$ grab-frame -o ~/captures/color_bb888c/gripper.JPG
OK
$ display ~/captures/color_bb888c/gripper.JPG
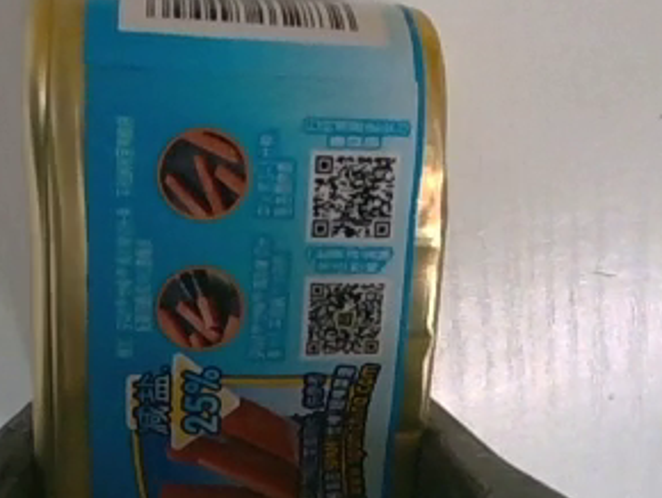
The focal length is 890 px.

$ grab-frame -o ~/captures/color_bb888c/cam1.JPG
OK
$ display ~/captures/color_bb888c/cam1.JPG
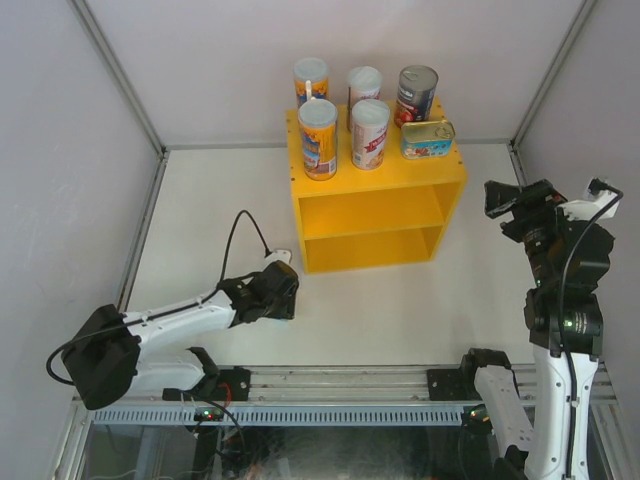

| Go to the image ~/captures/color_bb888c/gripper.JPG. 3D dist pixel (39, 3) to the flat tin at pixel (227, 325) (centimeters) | 4.4 |
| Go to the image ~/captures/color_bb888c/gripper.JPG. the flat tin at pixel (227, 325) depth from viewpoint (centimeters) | 10.6 |
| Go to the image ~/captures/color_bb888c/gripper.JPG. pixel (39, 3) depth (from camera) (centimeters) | 10.3 |
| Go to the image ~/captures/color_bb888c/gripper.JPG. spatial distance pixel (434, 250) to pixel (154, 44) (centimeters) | 4.2 |
